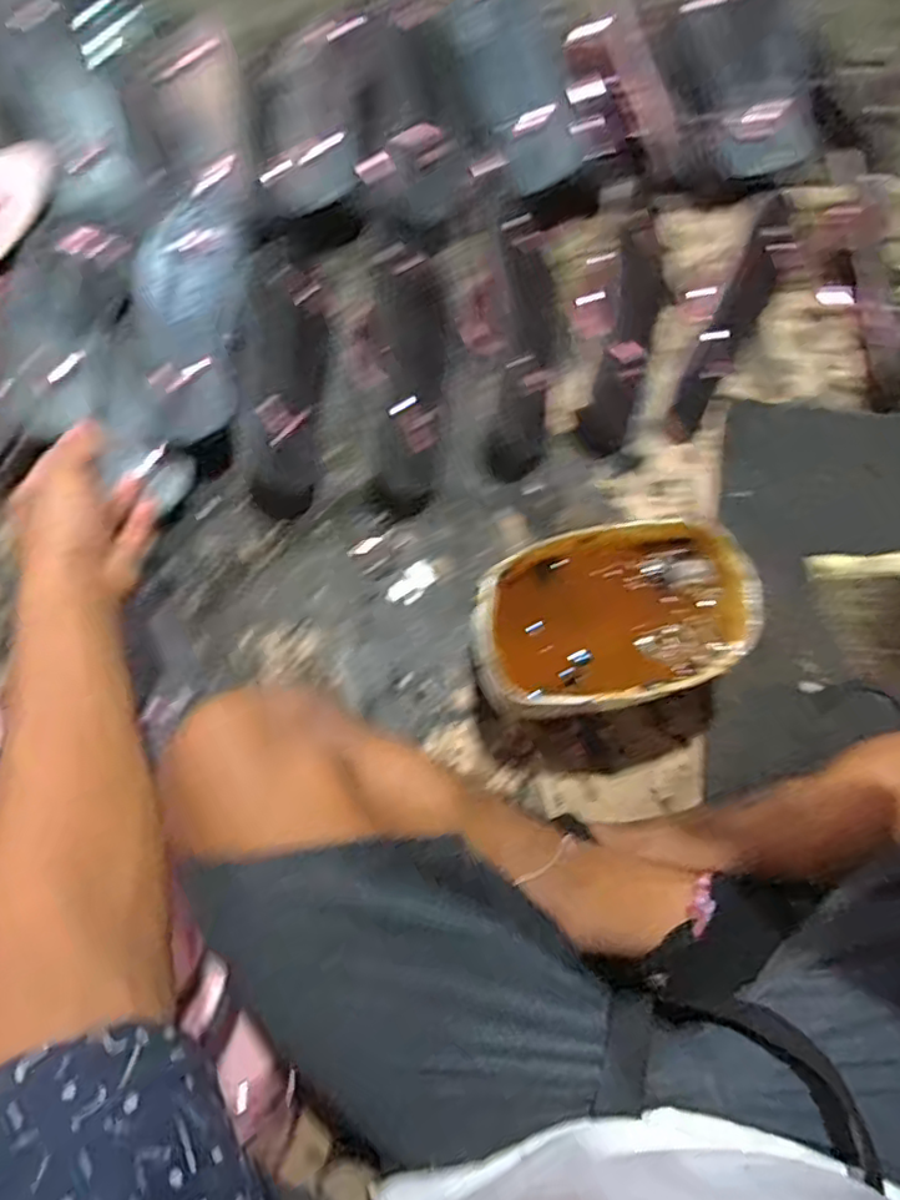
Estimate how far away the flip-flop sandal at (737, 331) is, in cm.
65.8
